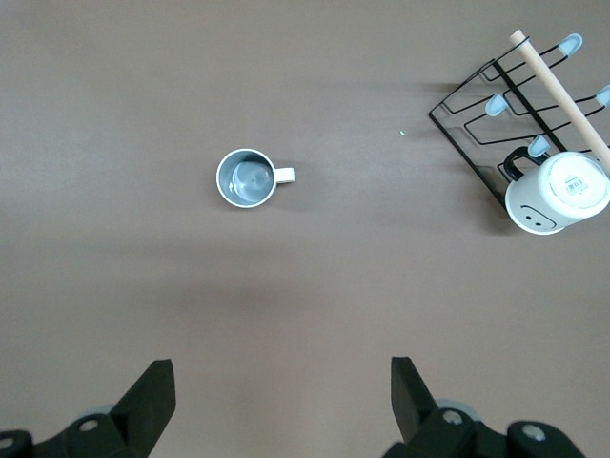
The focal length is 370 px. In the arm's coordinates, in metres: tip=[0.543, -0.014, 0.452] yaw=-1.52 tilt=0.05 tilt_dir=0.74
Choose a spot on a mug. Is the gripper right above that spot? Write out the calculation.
Mug: pixel (564, 191)
Spot straight below the gripper: (306, 244)
Gap right in the image: about 0.315 m
Gap up in the image: about 0.080 m
Image right, in the arm's axes = (cos(yaw), sin(yaw)) = (cos(-1.52), sin(-1.52)) = (0.051, -0.999)
Image up, in the arm's axes = (-sin(yaw), cos(yaw)) = (0.999, 0.051)
Move = gap right * image right + gap up * image up = 0.315 * (0.051, -0.999) + 0.080 * (0.999, 0.051) = (0.096, -0.311) m
Target = tip + move = (0.543, -0.014) + (0.096, -0.311) = (0.639, -0.325) m
Distance to move = sqrt(0.096^2 + (-0.311)^2) = 0.325 m
Lined up (within 0.02 m)? 0.325 >= 0.02, so no
